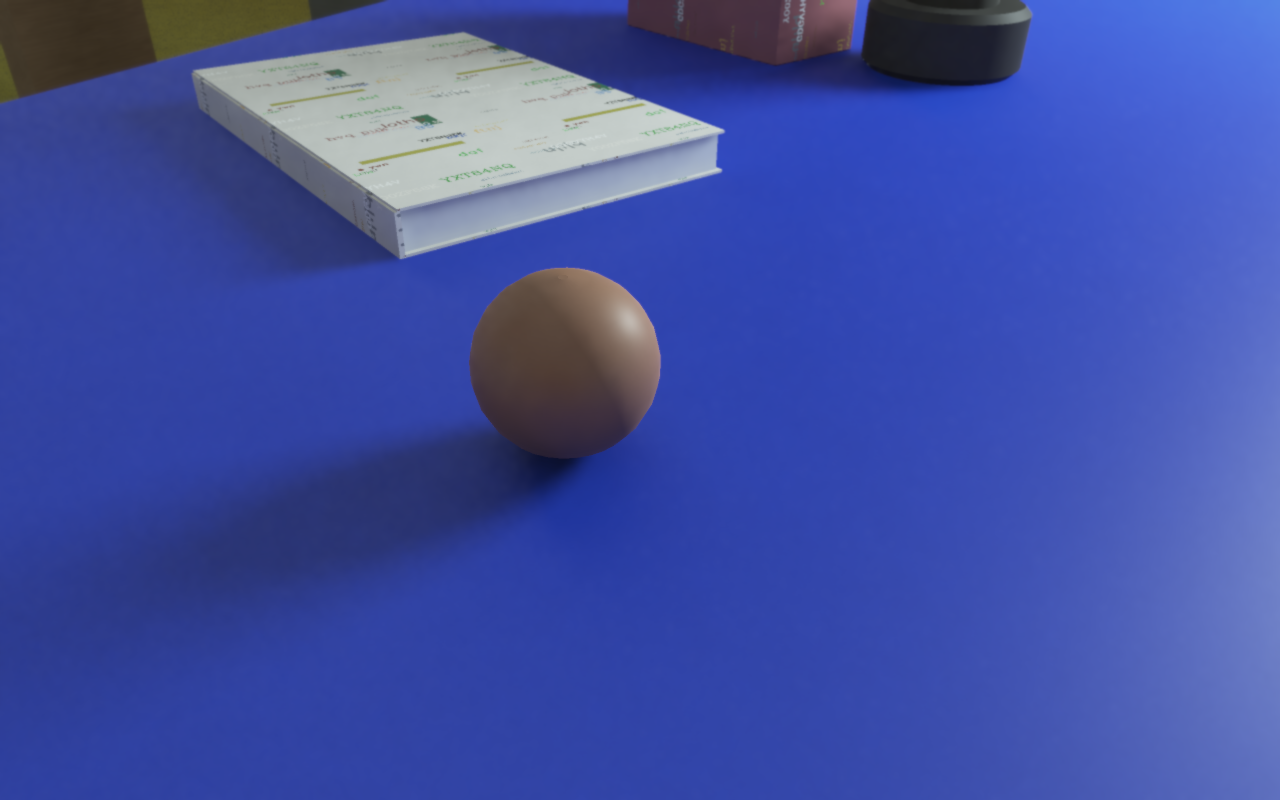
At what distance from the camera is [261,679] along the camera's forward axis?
6.57 inches

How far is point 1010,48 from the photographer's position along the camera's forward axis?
494mm

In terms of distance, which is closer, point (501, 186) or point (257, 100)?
point (501, 186)

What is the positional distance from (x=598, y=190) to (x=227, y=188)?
140 mm

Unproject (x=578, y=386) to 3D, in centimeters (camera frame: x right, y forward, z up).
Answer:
(-1.3, 19.6, 0.3)

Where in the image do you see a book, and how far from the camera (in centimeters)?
[451,136], 36.4 centimeters

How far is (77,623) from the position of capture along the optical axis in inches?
6.97

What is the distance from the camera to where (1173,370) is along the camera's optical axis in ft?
0.854

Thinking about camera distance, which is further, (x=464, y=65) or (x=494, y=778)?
(x=464, y=65)

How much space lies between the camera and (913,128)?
0.438 metres

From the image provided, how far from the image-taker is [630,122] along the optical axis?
383mm

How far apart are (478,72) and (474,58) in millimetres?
26

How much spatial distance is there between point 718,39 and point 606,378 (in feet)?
1.354

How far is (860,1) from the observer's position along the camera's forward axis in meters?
0.688

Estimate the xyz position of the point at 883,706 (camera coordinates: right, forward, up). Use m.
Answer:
(0.042, 0.164, -0.052)

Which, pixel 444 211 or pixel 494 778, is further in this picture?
pixel 444 211

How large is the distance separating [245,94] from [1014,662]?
37.5 cm

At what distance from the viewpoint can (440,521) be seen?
0.203 metres
